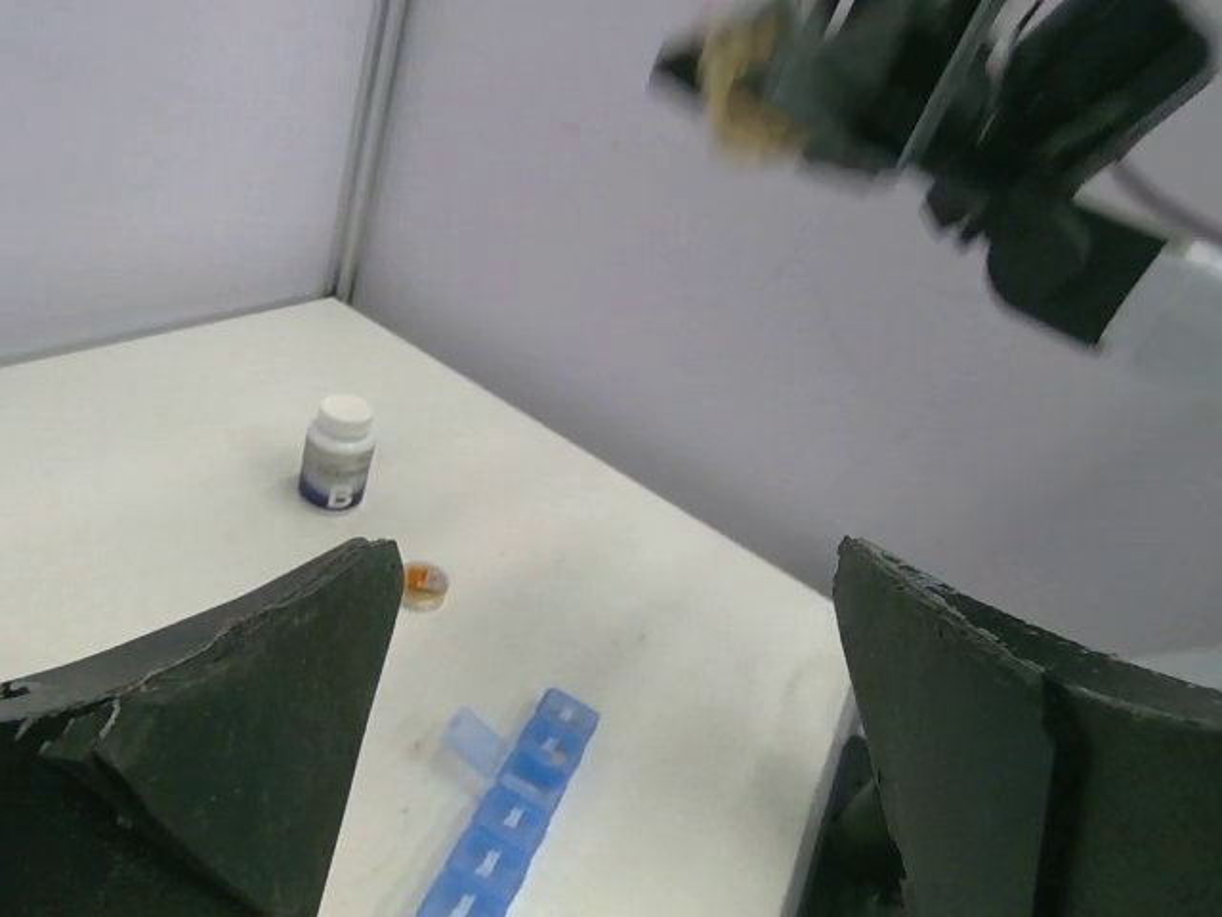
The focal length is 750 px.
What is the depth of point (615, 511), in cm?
73.3
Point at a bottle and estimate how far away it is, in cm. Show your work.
Pixel: (337, 457)
Edge pixels: (328, 508), (348, 396)
Apparent size = sqrt((348 - 328)^2 + (508 - 396)^2) = 114 px
Physical size ≈ 8.9 cm
Distance from the camera = focal length * physical size / apparent size = 750 * 8.9 / 114 = 58.6 cm
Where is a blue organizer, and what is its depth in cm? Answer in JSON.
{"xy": [482, 877], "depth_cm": 38.1}
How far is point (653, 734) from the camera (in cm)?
52.8
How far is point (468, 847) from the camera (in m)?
0.393
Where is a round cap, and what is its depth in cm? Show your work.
Pixel: (346, 415)
Edge pixels: (317, 416), (371, 416)
Apparent size = 371 - 317 = 54 px
Physical size ≈ 3.8 cm
Distance from the camera = focal length * physical size / apparent size = 750 * 3.8 / 54 = 52.8 cm
